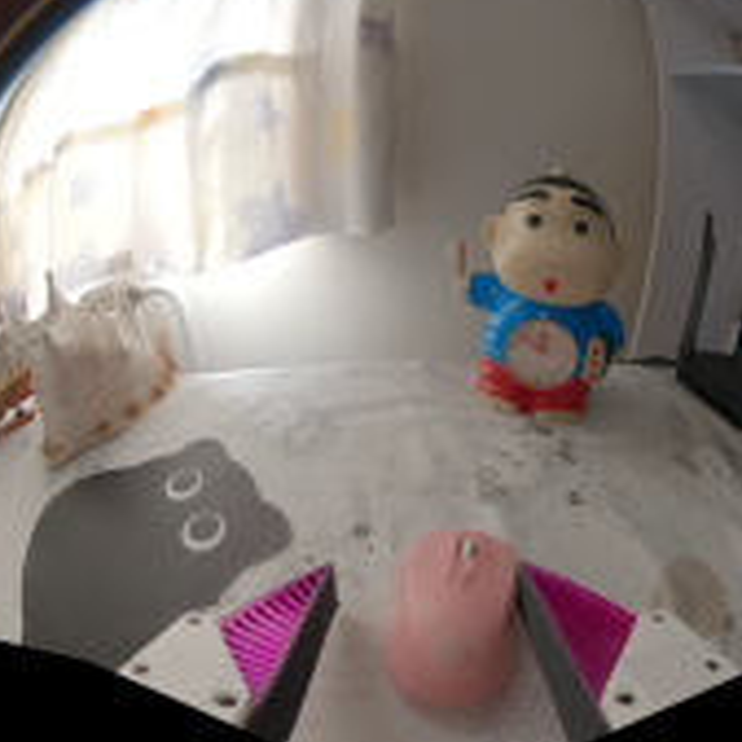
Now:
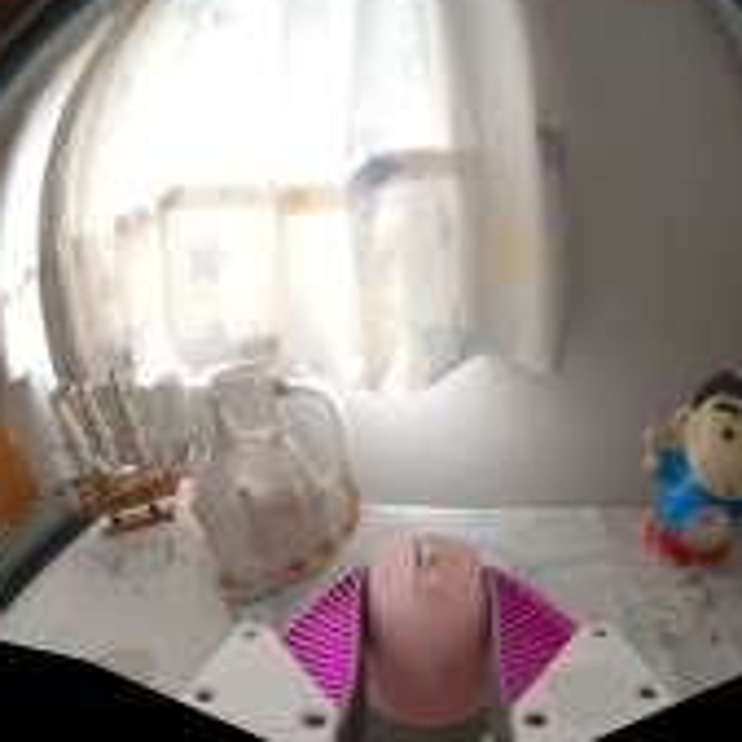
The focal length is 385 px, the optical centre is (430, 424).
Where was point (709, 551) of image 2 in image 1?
[556, 389]
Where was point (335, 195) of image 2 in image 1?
[180, 107]
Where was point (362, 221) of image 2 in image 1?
[193, 119]
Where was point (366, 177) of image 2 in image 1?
[201, 83]
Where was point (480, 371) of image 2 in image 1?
[315, 250]
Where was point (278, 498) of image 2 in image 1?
[81, 350]
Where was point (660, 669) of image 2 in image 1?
[484, 528]
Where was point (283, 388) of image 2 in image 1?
[137, 294]
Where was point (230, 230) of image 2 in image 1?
[104, 160]
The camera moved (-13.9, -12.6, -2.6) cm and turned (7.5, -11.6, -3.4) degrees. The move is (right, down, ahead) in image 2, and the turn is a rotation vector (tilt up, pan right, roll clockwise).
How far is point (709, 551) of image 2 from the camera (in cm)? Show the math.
Match in image 1: (556, 389)
Lens distortion: too large to triangulate
Estimated depth ≈ 33.9 cm
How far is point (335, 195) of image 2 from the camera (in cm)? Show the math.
Match in image 1: (180, 107)
Lens distortion: too large to triangulate
Estimated depth ≈ 45.7 cm
